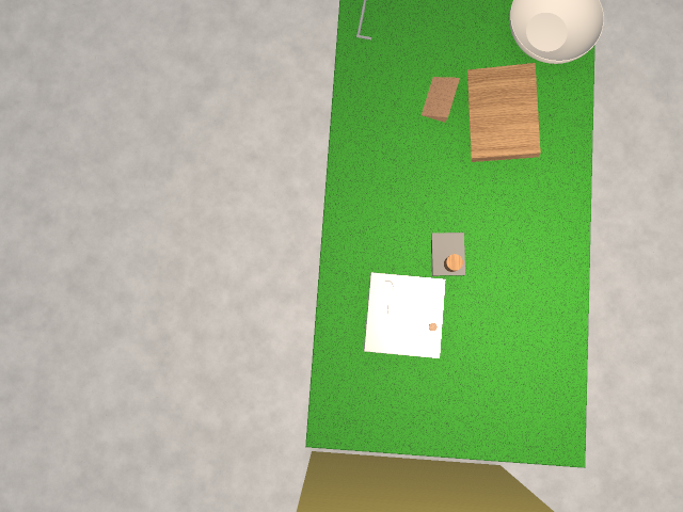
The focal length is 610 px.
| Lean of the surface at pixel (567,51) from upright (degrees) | 52° |
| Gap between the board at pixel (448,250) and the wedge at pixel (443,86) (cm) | 22 cm |
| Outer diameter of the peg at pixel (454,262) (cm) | 3 cm |
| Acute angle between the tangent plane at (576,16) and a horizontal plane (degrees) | 39° |
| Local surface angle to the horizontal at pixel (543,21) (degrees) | 0° |
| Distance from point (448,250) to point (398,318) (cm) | 16 cm |
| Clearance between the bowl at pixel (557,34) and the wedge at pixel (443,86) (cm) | 13 cm |
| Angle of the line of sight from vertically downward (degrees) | 7° |
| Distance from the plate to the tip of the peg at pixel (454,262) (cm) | 3 cm |
